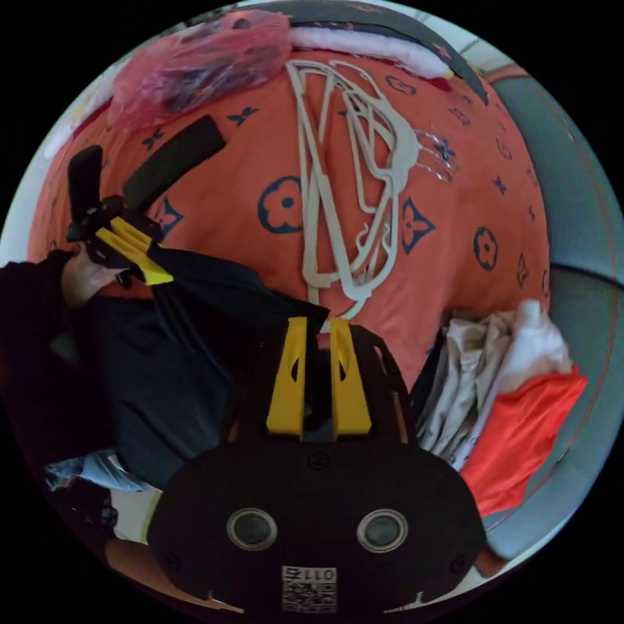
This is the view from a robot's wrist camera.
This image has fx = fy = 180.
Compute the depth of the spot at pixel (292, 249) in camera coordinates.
I'd estimate 23.2 cm.
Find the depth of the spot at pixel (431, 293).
The depth is 25.6 cm.
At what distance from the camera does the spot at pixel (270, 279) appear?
23.9 cm, roughly.
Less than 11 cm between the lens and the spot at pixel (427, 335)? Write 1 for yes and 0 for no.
0
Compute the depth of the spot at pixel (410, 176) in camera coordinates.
Roughly 21.4 cm.
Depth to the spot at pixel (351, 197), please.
I'd say 22.0 cm.
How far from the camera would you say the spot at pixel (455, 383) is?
Its depth is about 21.2 cm.
